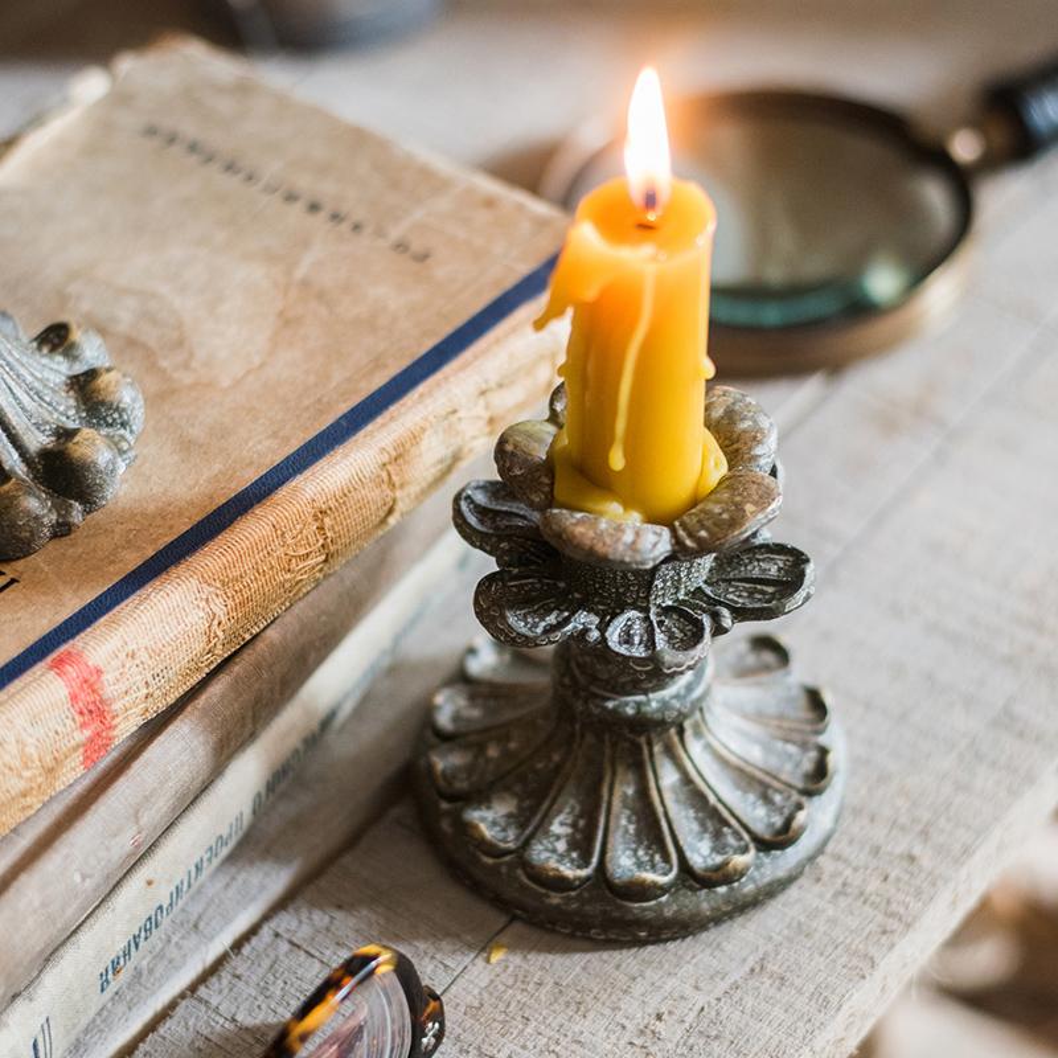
Width of the lit candle @ column 636, row 333 please. Use centimetres.
Answer: Looks like 2.7 cm.
Need depth of the magnifying glass lens @ column 810, row 204 from the camera. Use centimetres.
Answer: Approximately 59.1 cm.
which one closer to camera, the magnifying glass rim or the scalloped round base?
Answer: The scalloped round base is nearer.
Say which is physically larger, the lit candle @ column 636, row 333 or the metal candlestick holder @ column 630, row 704.
Answer: The metal candlestick holder is bigger in reality.
Which is closer to the camera if you compare the metal candlestick holder @ column 630, row 704 and the lit candle @ column 636, row 333?
Answer: The lit candle is nearer.
How wide is the magnifying glass rim from the gripper's point of view, in centimetres?
Answer: Somewhere near 8.1 cm.
